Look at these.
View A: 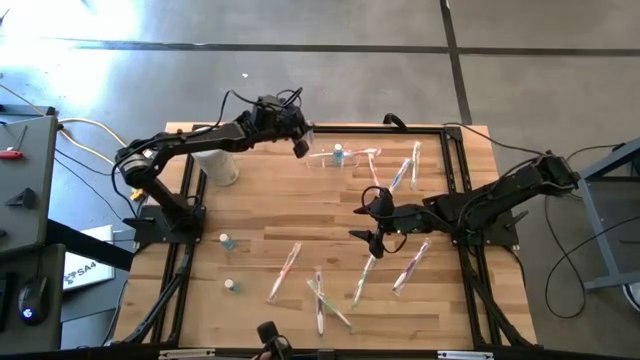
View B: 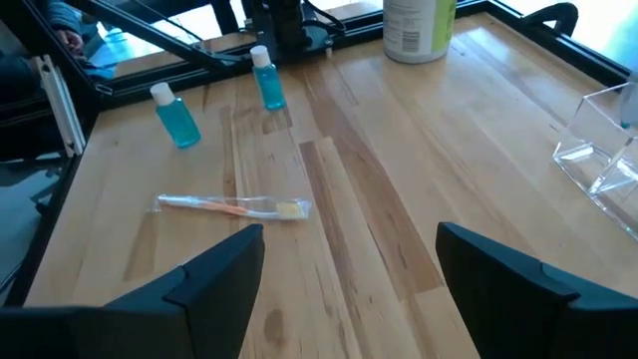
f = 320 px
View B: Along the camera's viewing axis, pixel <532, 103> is 41.4 cm out.
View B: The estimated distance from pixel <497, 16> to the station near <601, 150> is 35.0 cm.
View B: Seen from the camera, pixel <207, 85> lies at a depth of 56.1 cm.
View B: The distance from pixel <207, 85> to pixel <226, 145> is 17.8 cm.
